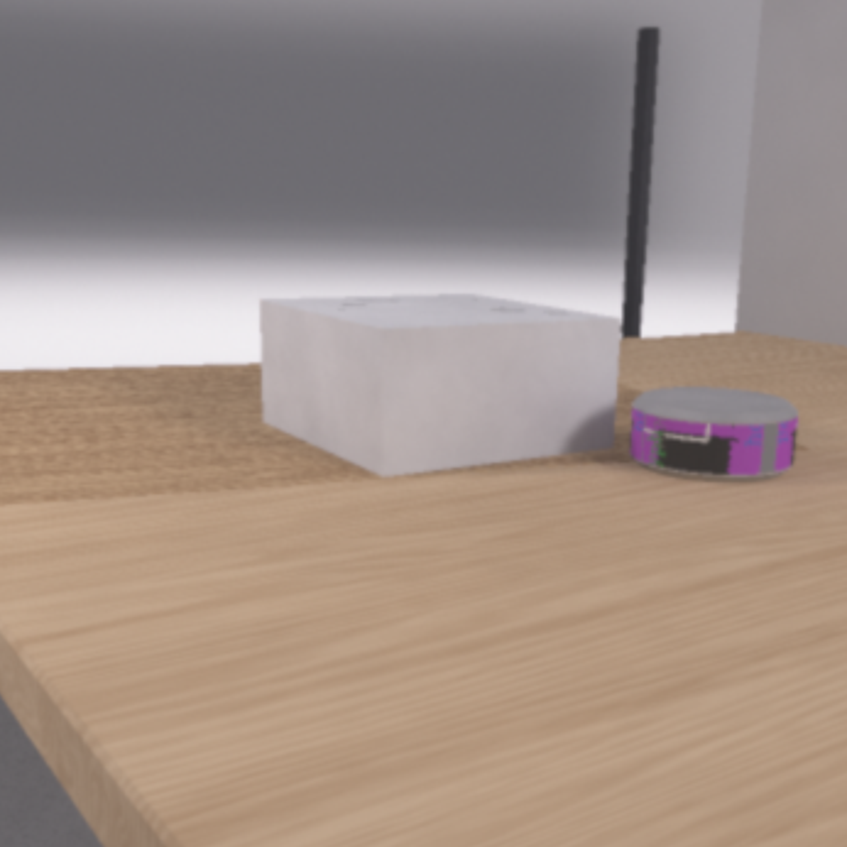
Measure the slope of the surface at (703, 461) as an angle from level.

89 deg

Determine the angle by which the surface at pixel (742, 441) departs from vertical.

0 deg

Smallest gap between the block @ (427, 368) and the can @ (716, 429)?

17 mm

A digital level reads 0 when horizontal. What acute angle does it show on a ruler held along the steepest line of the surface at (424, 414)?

90 deg

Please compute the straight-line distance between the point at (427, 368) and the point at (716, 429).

143 mm

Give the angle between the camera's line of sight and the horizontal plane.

11 deg

